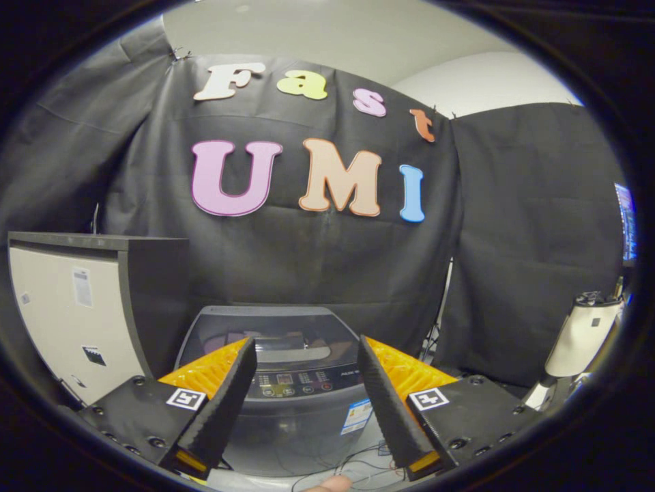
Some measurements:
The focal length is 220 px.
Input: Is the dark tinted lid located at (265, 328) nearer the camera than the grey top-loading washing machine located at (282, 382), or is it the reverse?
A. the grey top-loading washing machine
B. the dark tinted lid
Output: A
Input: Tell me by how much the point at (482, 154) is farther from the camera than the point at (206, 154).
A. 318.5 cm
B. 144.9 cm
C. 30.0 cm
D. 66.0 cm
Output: C
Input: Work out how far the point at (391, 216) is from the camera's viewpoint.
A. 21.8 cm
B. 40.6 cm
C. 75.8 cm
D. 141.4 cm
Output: C
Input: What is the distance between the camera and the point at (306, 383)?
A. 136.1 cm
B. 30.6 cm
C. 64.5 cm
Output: B
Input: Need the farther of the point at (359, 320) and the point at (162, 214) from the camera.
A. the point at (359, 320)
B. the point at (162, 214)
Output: A
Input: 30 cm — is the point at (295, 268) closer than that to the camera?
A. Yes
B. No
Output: B
